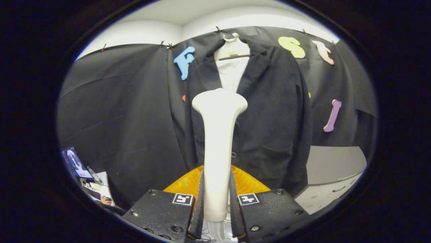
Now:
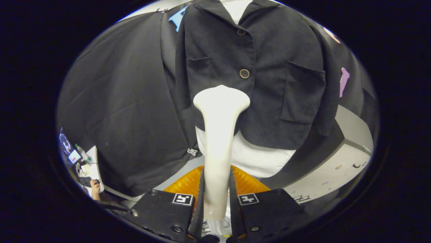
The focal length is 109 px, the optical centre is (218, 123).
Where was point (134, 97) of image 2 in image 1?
[147, 142]
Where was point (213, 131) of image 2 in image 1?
moved
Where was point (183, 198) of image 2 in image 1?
on the gripper
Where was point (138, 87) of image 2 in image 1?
[150, 134]
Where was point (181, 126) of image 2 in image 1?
[186, 168]
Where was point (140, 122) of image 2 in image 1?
[151, 162]
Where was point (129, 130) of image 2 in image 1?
[141, 167]
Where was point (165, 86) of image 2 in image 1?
[173, 136]
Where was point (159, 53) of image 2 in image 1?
[167, 105]
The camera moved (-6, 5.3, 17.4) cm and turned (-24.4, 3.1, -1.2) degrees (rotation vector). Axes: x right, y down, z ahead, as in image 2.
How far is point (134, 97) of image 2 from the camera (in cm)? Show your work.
In image 1: (147, 142)
Lens distortion: too large to triangulate
Estimated depth ≈ 56.9 cm
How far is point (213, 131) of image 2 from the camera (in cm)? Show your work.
In image 1: it moved, so can't triangulate
Estimated depth ≈ 13.6 cm
